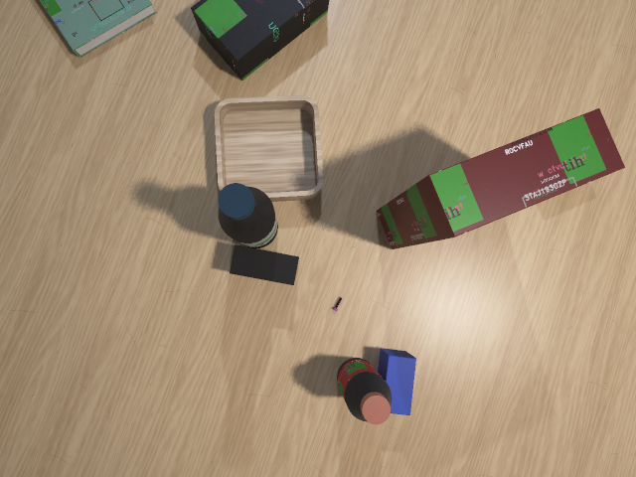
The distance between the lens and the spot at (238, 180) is 24 in.
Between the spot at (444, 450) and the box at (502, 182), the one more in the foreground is the box at (502, 182).
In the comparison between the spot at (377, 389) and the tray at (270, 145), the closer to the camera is the spot at (377, 389).
